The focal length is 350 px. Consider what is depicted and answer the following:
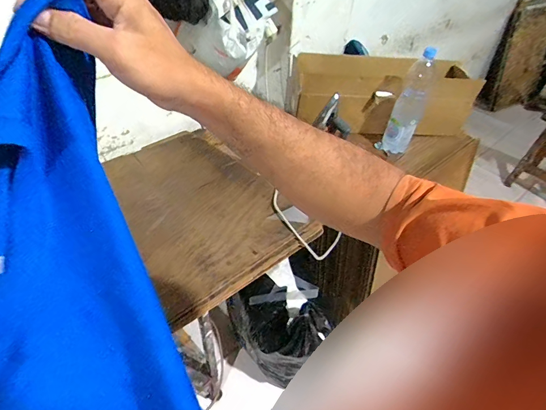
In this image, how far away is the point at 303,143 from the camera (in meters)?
0.330

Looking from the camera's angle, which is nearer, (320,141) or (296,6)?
(320,141)

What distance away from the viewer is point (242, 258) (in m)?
0.861

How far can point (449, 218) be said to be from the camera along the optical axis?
30.9cm

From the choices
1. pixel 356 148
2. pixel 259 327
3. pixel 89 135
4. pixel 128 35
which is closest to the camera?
pixel 128 35

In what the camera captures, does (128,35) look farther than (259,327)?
No

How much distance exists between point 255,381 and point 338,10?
1442 millimetres

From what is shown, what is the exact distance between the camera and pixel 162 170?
46.48 inches

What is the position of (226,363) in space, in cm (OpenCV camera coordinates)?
(-18.9, 64.7, 144.1)

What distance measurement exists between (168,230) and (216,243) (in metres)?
0.147

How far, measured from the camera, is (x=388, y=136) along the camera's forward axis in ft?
3.855

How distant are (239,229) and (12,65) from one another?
708 mm

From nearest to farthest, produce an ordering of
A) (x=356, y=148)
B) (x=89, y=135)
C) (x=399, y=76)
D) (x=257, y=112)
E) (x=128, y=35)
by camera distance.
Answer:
(x=128, y=35) → (x=89, y=135) → (x=257, y=112) → (x=356, y=148) → (x=399, y=76)

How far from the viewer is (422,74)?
1.047 metres

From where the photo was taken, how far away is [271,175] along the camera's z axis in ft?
1.131

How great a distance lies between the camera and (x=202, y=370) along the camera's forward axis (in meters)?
1.257

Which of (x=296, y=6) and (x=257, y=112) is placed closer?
(x=257, y=112)

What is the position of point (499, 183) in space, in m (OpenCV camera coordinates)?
(1.459, -0.140, 2.269)

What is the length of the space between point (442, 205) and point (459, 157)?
1.248 meters

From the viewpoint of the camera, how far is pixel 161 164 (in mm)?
1179

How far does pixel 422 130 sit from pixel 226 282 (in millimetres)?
892

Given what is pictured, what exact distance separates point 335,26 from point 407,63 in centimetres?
41.2

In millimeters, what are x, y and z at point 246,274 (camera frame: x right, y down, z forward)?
(-63, 167, 844)
